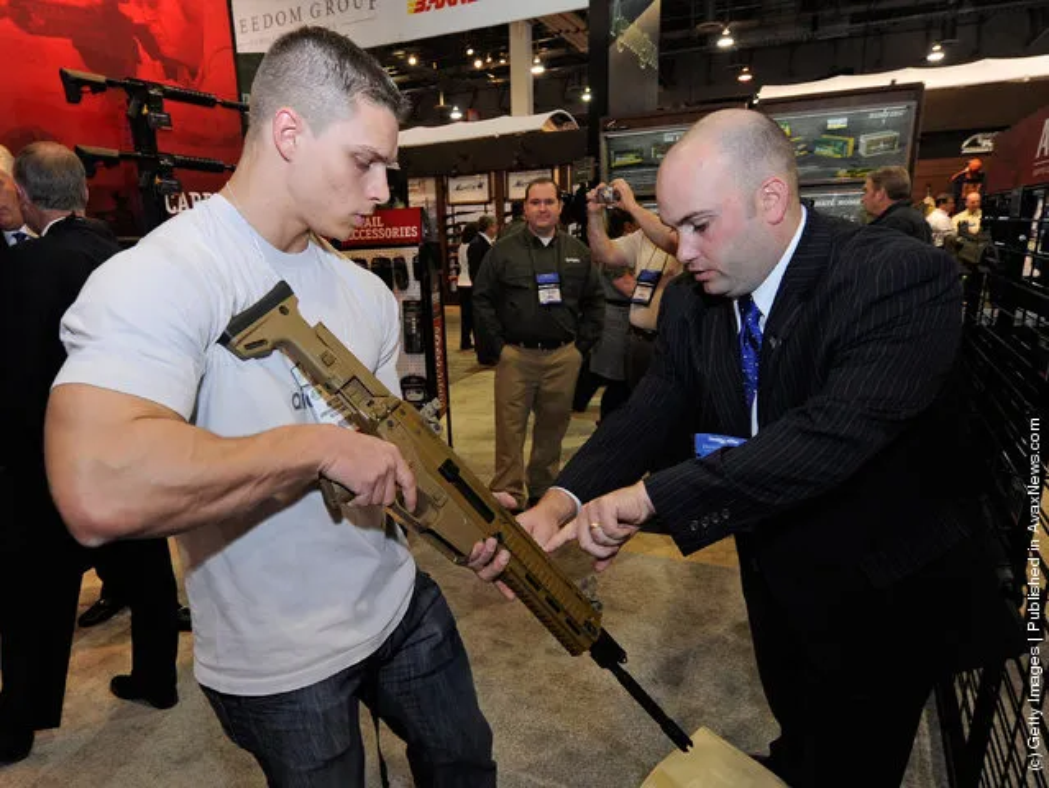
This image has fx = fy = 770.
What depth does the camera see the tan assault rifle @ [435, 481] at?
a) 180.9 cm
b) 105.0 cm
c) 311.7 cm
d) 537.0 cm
b

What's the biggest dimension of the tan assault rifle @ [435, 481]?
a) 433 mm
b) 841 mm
b

